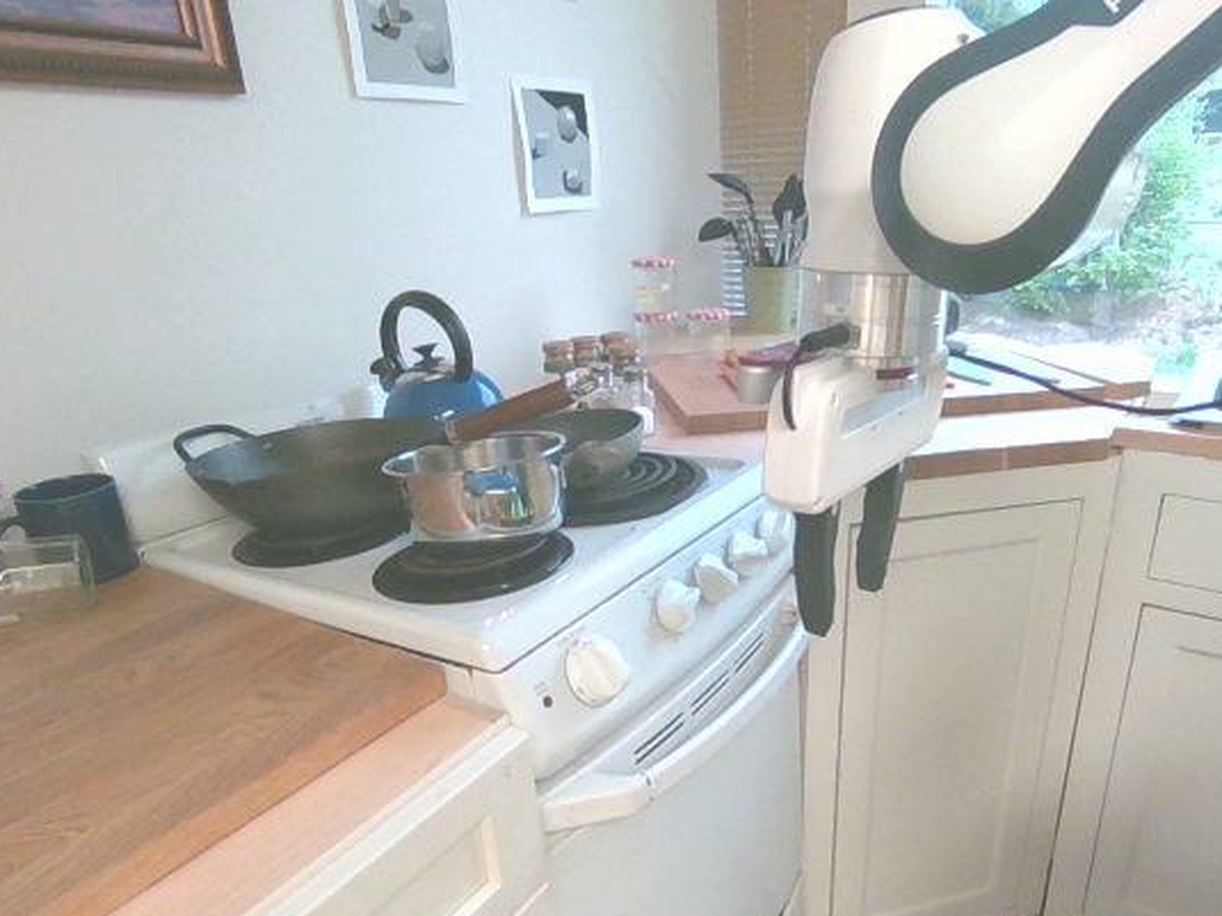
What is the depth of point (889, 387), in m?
0.568
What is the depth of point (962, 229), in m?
0.391
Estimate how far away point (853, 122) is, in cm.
48.3
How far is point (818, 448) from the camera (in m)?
0.496
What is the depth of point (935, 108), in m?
0.387
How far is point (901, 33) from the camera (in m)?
0.465
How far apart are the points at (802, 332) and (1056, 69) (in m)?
0.207
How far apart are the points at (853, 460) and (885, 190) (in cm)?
16.5
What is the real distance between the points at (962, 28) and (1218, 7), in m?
0.161
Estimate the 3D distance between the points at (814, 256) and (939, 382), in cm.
15.6
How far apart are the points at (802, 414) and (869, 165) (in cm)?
13.8
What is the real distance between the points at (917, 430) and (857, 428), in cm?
10.3
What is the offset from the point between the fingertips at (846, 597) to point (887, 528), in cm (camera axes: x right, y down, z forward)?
3.1, -4.8, 1.0
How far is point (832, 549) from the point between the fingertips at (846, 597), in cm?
7.7
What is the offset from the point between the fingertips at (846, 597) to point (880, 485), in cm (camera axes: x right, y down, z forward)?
2.4, -7.8, 0.3
